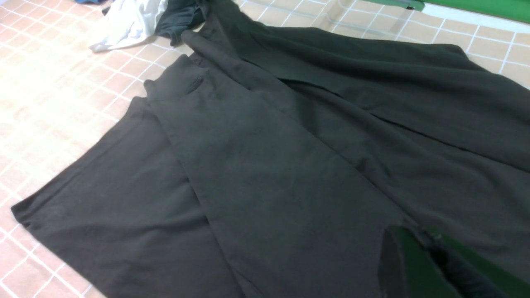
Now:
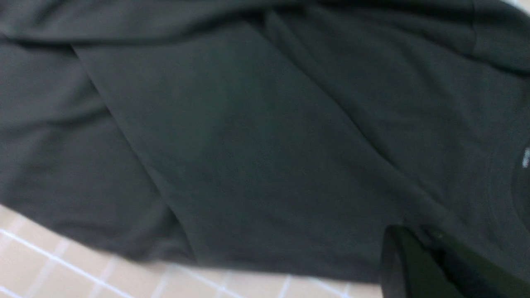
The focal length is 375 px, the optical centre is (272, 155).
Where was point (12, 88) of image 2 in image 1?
[133, 198]
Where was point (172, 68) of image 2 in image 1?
[261, 186]
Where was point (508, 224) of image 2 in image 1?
out of view
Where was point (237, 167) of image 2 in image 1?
[316, 276]
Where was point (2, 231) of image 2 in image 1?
out of view
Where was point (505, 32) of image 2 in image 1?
out of view
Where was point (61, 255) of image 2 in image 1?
out of view
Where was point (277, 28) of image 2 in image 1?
[353, 154]
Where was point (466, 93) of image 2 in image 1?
out of view
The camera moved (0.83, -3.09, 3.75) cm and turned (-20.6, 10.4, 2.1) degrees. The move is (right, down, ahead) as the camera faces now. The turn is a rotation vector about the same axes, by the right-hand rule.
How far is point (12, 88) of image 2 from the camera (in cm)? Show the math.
In image 1: (133, 198)
Lens distortion: small
Without the rotation = (133, 198) rotated by (20.6, -10.4, -2.1) degrees = (43, 66)
Shift in x = 43 - 12 = 31 px
Pixels from centre = 43 - 272 = -229 px
Depth = (focal length · move right - pixels from centre · move ahead) / shift = (375 · 0.83 - (-229) · 3.75) / 31 = (311.25 - (-858.75)) / 31 = 1170 / 31 = 37.7 cm
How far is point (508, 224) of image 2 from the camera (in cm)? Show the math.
In image 1: out of view, so can't triangulate
Depth by eye ≈ 33.0 cm
